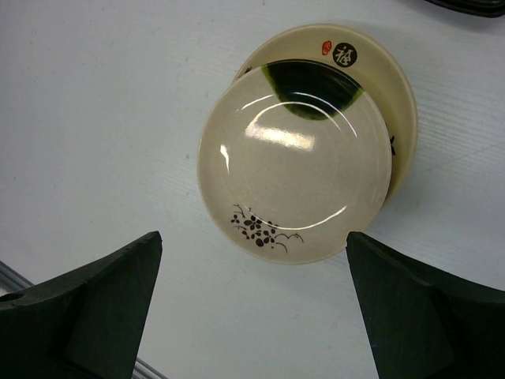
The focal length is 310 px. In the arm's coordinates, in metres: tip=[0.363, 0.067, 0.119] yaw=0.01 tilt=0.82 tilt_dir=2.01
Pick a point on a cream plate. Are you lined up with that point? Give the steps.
Cream plate: pixel (296, 162)
Where the gripper would land, going straight down: (307, 207)
Gap right in the image ≈ -0.010 m
Gap up in the image ≈ 0.035 m
Image right, in the arm's axes = (cos(yaw), sin(yaw)) = (cos(0.01), sin(0.01)) = (1.000, 0.010)
Image up, in the arm's axes = (-sin(yaw), cos(yaw)) = (-0.010, 1.000)
Move = gap right * image right + gap up * image up = -0.010 * (1.000, 0.010) + 0.035 * (-0.010, 1.000) = (-0.010, 0.035) m
New position = tip + move = (0.363, 0.067) + (-0.010, 0.035) = (0.353, 0.102) m
Distance to move = sqrt((-0.010)^2 + 0.035^2) = 0.036 m
Lined up (within 0.02 m)? 0.036 >= 0.02, so no
